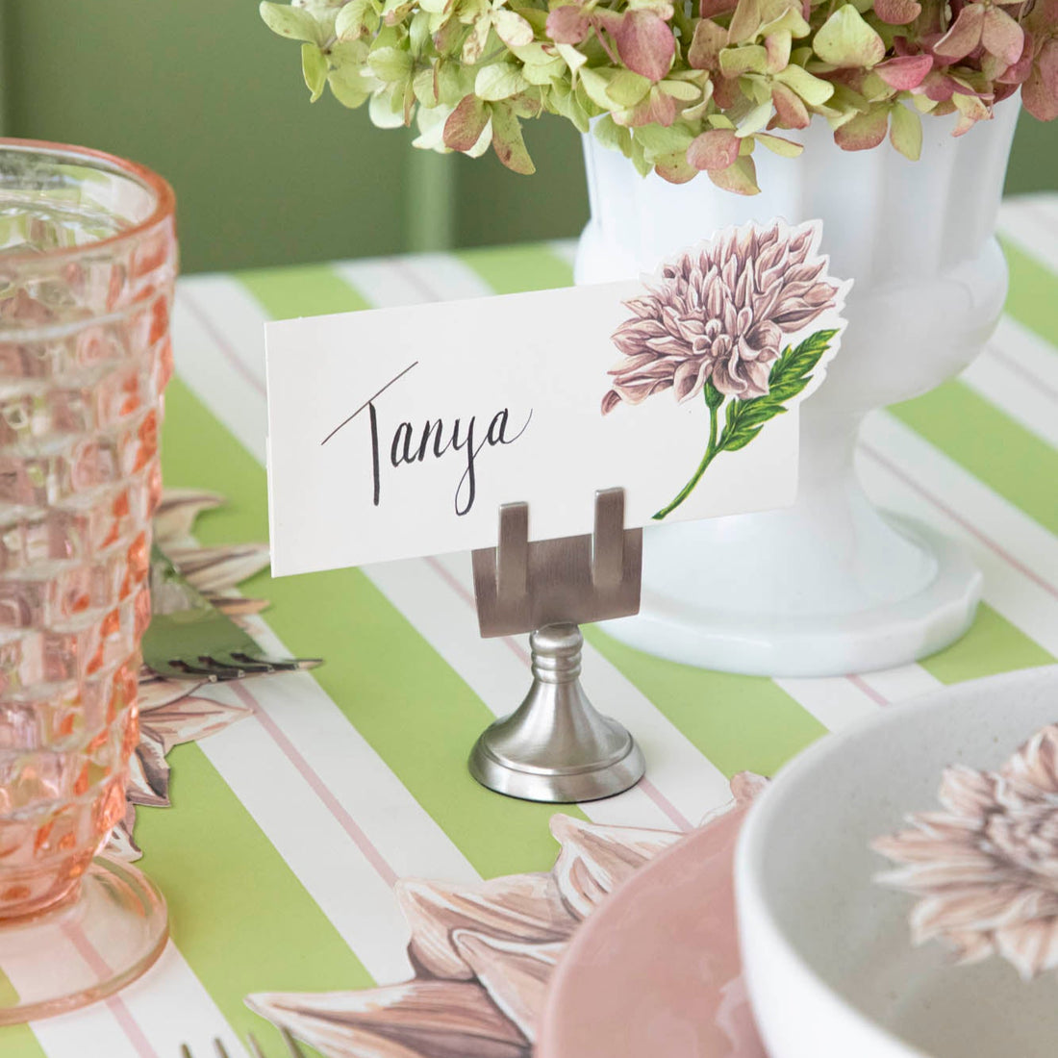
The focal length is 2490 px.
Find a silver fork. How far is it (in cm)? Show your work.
Location: (200, 634)
Endpoints: (151, 602), (313, 667)
Size in the image = √((313 − 151)² + (667 − 602)²) = 175 px
Actual size ≈ 3.3 cm
Distance from the camera = focal length × actual size / size in the image = 2490 × 3.3 / 175 = 47.0 cm
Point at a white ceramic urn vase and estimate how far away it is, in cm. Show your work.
Location: (885, 355)
Endpoints: (787, 672), (859, 151)
Size in the image = √((859 − 787)² + (672 − 151)²) = 526 px
Actual size ≈ 9.7 cm
Distance from the camera = focal length × actual size / size in the image = 2490 × 9.7 / 526 = 45.9 cm
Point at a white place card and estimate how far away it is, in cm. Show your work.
Location: (549, 403)
Endpoints: (270, 471), (837, 336)
Size in the image = √((837 − 270)² + (471 − 336)²) = 583 px
Actual size ≈ 9.4 cm
Distance from the camera = focal length × actual size / size in the image = 2490 × 9.4 / 583 = 40.1 cm
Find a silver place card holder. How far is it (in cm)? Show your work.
Location: (552, 620)
Endpoints: (552, 802), (599, 491)
Size in the image = √((599 − 552)² + (802 − 491)²) = 315 px
Actual size ≈ 5.3 cm
Distance from the camera = focal length × actual size / size in the image = 2490 × 5.3 / 315 = 41.9 cm
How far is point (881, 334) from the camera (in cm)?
44.7
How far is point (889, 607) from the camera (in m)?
0.470
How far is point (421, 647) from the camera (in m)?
0.471
